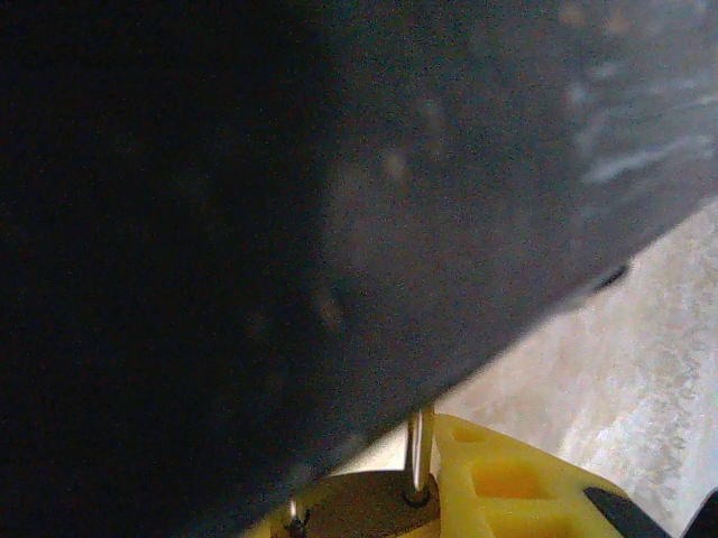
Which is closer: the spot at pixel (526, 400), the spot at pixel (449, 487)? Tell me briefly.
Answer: The spot at pixel (449, 487) is closer to the camera.
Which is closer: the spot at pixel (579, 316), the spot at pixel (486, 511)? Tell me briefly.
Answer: The spot at pixel (486, 511) is closer to the camera.
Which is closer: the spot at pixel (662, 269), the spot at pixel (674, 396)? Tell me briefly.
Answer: The spot at pixel (662, 269) is closer to the camera.
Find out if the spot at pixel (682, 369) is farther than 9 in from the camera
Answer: yes
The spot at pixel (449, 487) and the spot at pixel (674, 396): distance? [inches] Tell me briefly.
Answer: About 14.8 in apart.
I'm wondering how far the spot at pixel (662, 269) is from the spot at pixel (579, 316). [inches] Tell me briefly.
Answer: About 4.8 in.
